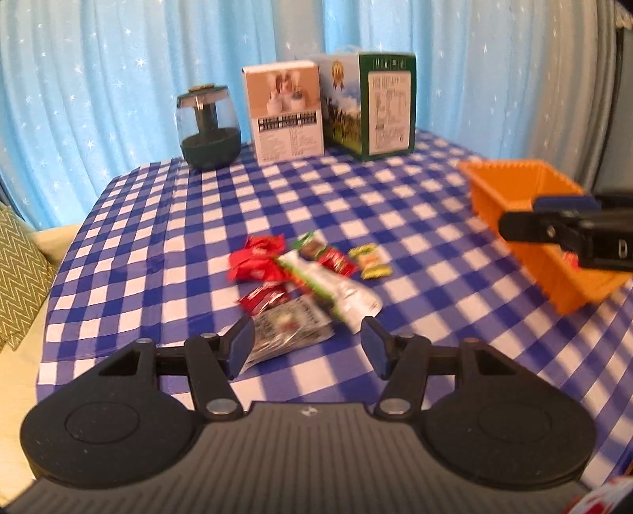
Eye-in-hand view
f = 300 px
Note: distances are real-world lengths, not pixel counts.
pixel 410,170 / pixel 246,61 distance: 58.3 centimetres
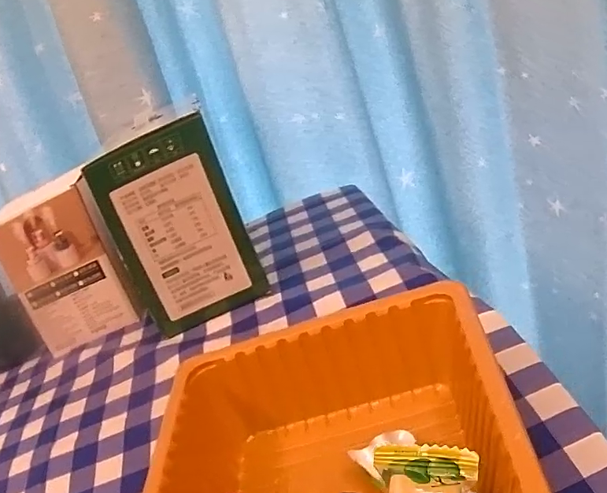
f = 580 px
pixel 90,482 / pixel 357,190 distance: 53.1 centimetres
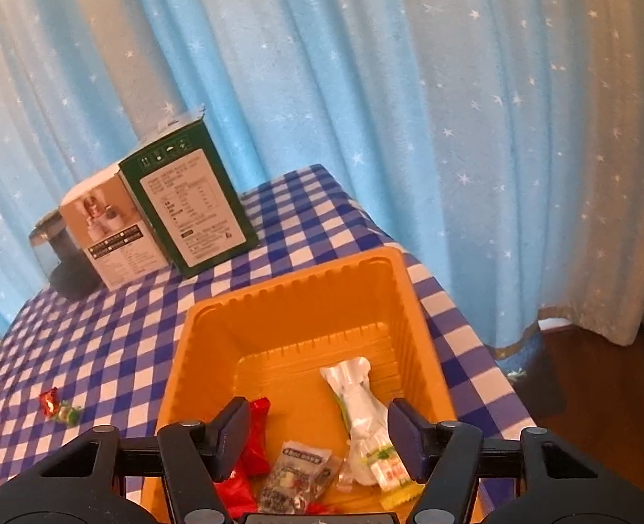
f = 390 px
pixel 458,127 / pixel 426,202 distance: 19.5 centimetres
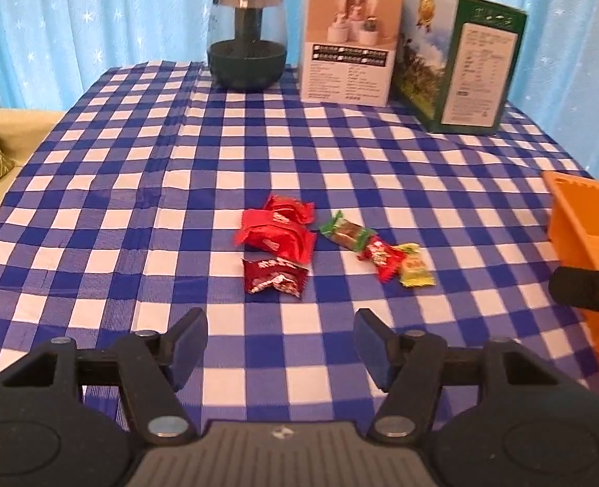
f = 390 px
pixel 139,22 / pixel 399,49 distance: 63.9 centimetres
